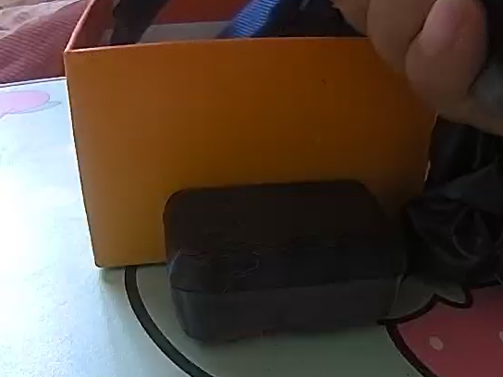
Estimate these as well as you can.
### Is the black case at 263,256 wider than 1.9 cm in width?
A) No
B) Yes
B) Yes

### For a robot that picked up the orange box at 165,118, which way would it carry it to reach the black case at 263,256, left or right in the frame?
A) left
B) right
B) right

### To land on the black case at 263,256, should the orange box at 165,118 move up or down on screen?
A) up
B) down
B) down

